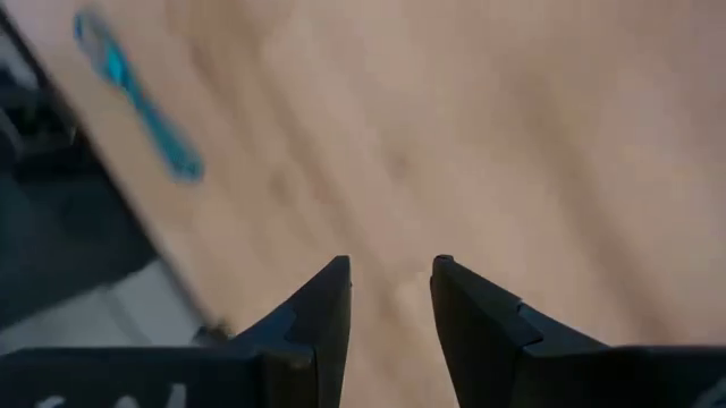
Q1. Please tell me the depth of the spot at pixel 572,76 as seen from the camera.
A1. 18.7 cm.

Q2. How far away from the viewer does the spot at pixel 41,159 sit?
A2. 33.0 cm.

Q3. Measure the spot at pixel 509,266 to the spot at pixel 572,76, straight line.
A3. 11.3 cm.

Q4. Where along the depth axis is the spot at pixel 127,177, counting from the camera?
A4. 32.8 cm.

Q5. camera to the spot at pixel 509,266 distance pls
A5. 22.7 cm.

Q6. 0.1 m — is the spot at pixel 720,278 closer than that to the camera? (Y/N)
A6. N.

